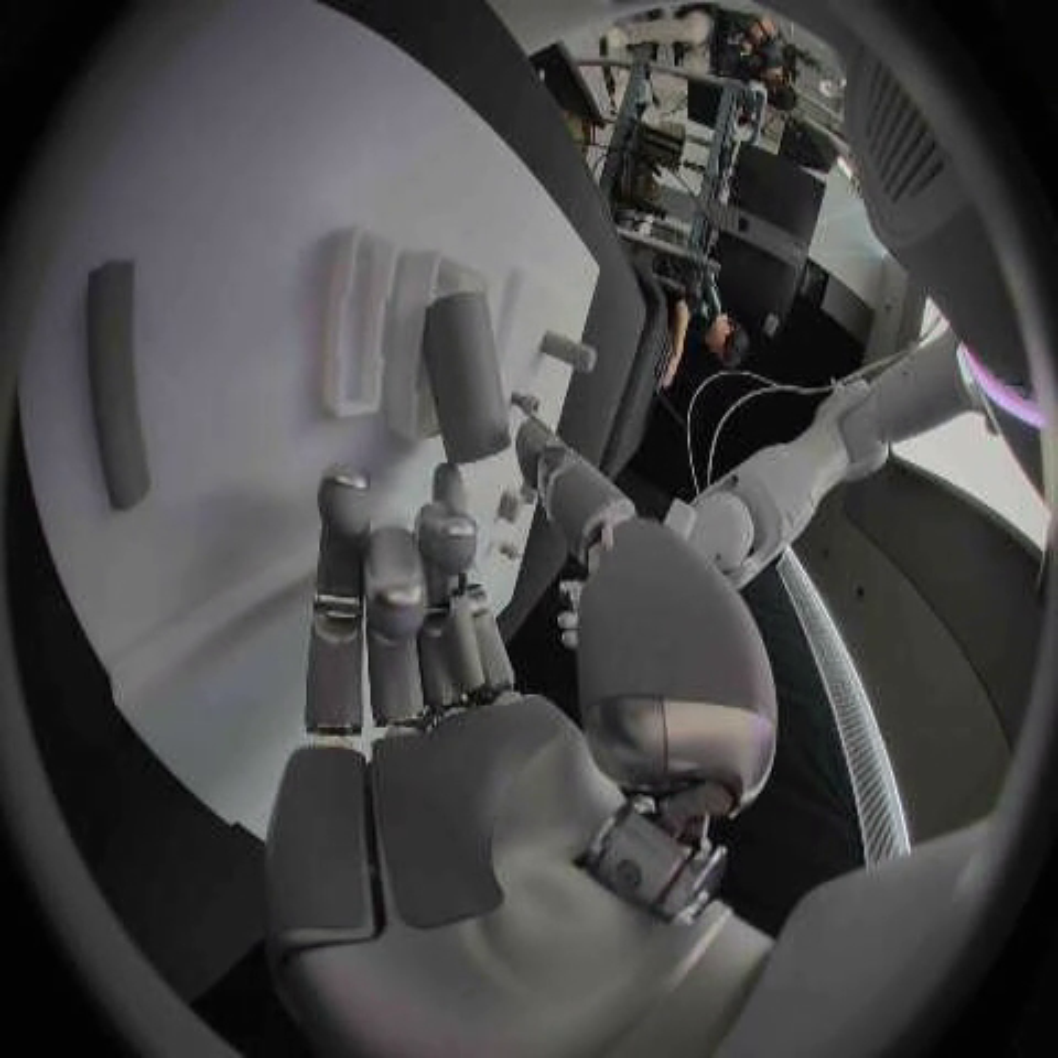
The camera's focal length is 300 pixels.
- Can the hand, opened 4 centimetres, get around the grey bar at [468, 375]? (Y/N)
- Y
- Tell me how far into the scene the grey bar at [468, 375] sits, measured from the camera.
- 112 millimetres.
